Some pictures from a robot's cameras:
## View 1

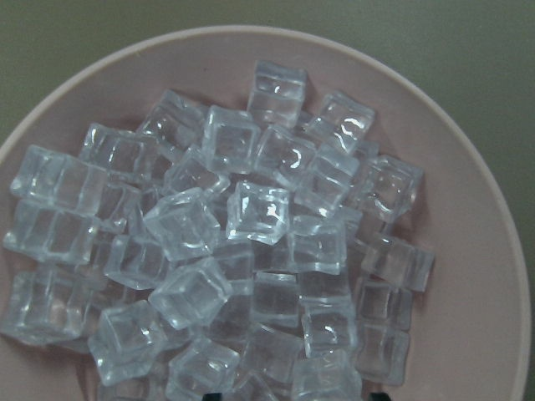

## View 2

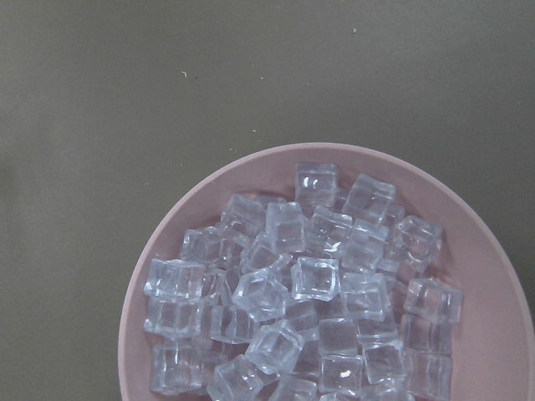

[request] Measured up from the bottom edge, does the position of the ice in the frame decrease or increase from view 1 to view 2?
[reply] decrease
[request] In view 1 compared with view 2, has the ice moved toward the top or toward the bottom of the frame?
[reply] toward the top
